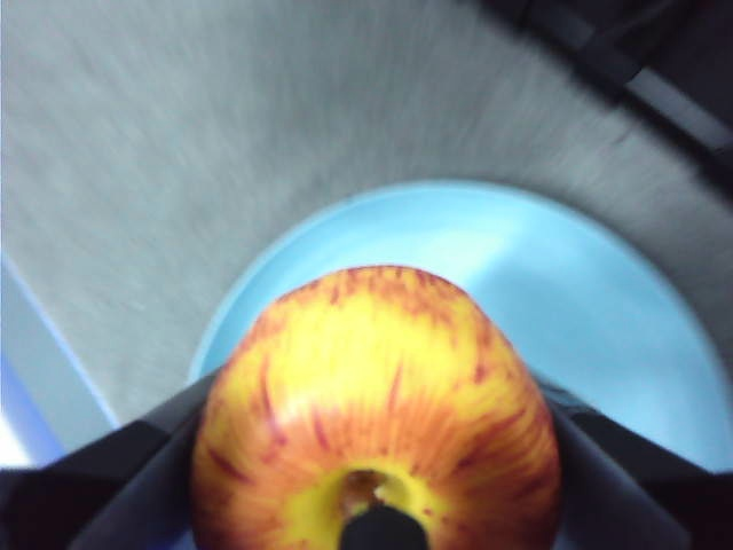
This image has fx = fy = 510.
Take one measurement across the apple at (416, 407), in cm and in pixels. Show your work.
Actual size ≈ 5.9 cm
Edge pixels: (205, 407), (546, 407)
Size in the image = 546 − 205 = 341 px
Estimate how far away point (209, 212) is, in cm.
25.2
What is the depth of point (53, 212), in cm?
27.4
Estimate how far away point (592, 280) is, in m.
0.20
